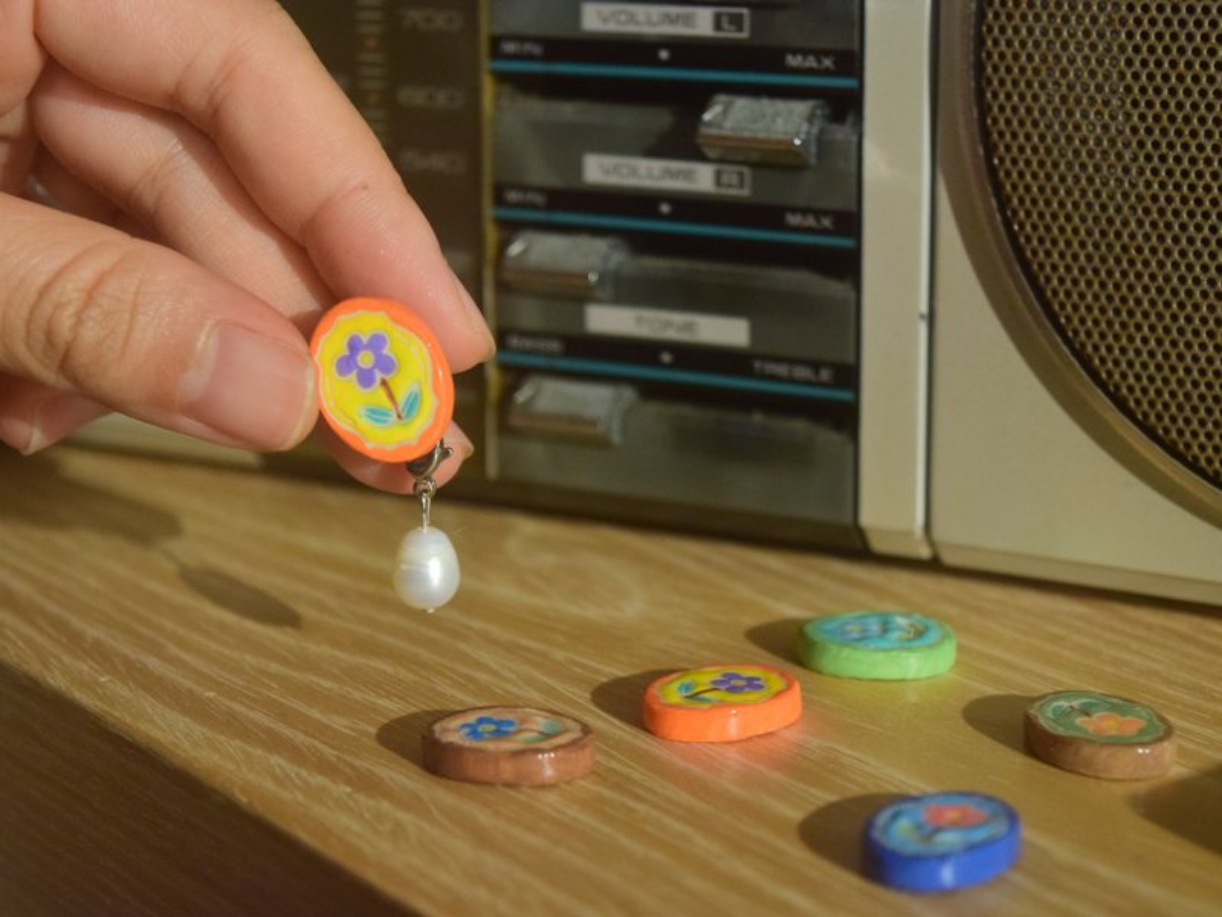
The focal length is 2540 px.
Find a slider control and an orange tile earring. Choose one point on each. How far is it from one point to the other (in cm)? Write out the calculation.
Slider control: at (761, 130), depth ≈ 32.1 cm
Orange tile earring: at (393, 419), depth ≈ 29.4 cm
Difference in the image plane ≈ 5.8 cm
Depth difference = 32.1 - 29.4 = 2.7 cm
Total distance = √(difference in the image plane² + depth difference²) = √(5.8² + 2.7²) = 6.4 cm
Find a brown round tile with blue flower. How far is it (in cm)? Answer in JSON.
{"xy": [509, 746], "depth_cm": 26.5}
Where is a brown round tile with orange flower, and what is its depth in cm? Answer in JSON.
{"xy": [1100, 735], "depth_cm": 26.9}
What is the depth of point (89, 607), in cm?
31.9
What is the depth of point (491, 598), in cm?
32.4
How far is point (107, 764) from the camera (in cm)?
28.1
